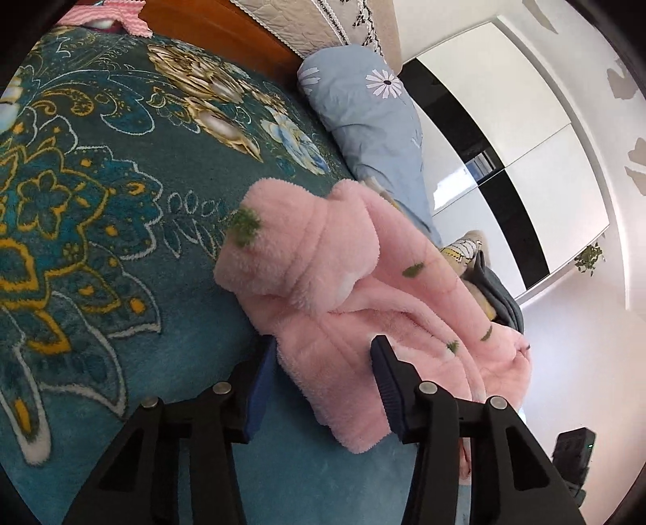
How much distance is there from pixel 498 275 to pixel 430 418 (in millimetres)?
2168

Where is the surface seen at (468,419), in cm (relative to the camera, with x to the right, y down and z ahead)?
(4.9, 4.7, 6.2)

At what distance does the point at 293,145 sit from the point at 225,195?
0.931 feet

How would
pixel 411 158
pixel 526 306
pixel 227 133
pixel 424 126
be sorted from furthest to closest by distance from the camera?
1. pixel 526 306
2. pixel 424 126
3. pixel 411 158
4. pixel 227 133

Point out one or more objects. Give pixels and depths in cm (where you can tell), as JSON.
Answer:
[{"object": "dark grey cloth", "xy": [501, 295], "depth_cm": 36.1}, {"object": "teal floral blanket", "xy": [89, 210]}, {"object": "pink fleece garment", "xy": [363, 291], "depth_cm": 12.9}, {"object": "pale blue daisy-print pillow", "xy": [363, 113], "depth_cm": 60.5}]

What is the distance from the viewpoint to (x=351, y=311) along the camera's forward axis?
129mm

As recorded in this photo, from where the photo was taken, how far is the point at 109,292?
0.076m

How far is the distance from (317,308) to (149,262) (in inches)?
3.38

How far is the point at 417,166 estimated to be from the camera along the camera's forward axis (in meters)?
0.717

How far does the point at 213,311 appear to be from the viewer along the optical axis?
119 millimetres

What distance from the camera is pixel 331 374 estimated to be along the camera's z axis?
11.4 centimetres

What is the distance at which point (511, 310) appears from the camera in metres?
0.345

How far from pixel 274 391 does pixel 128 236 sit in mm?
111

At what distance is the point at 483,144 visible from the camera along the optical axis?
1.337 meters

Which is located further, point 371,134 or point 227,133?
point 371,134

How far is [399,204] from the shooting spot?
643 millimetres

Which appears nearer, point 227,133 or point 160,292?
point 160,292

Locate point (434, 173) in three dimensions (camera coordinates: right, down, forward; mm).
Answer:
(820, -760, 1560)
